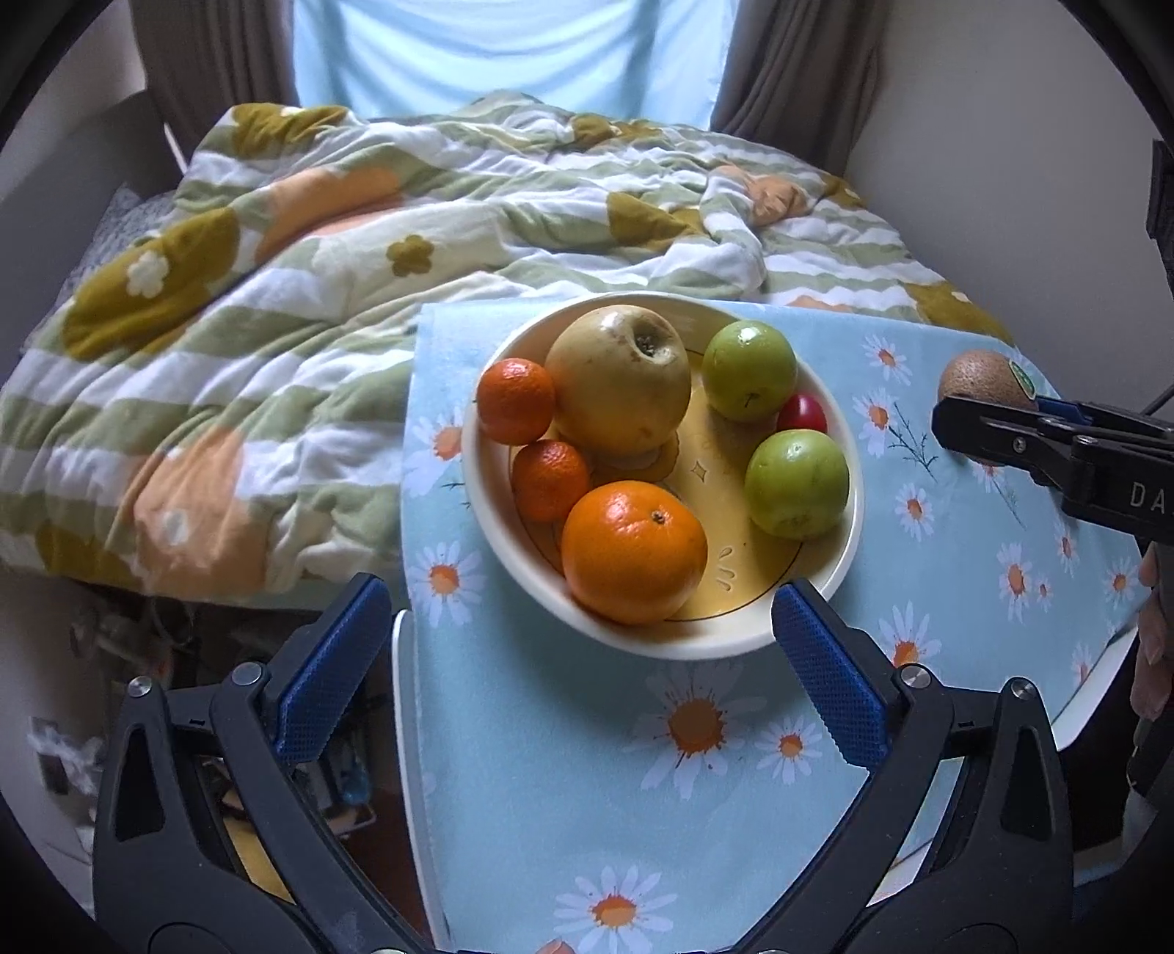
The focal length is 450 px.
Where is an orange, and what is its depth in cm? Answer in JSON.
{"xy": [633, 544], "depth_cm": 15.7}
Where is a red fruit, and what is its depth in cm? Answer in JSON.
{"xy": [800, 412], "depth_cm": 22.1}
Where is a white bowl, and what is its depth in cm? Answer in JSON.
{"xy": [739, 630], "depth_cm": 16.8}
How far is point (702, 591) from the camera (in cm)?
19.7
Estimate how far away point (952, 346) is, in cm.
34.9
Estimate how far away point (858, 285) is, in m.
0.654
